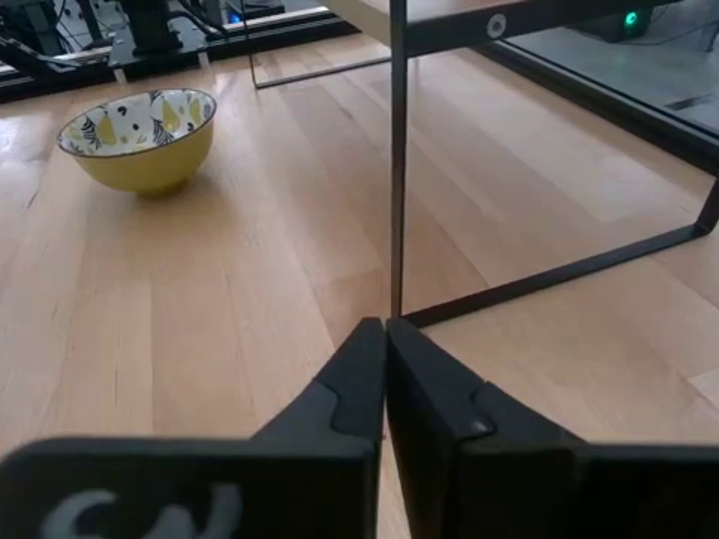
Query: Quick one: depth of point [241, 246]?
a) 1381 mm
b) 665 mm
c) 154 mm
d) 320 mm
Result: d
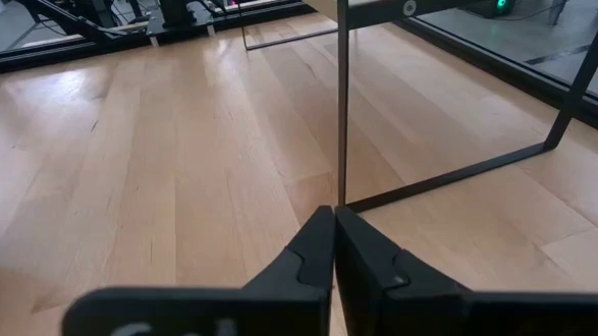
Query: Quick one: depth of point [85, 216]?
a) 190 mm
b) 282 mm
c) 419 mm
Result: b
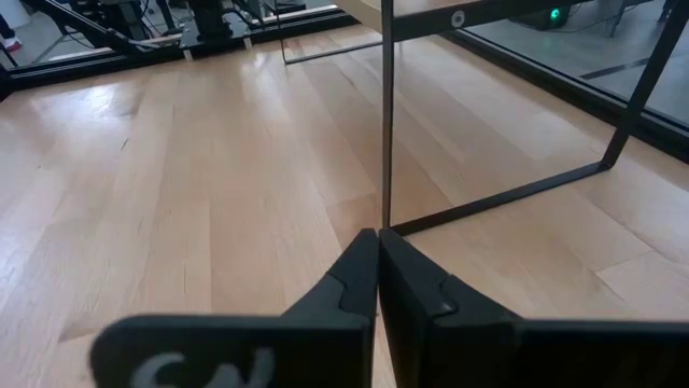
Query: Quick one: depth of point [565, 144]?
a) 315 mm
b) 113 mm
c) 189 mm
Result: a
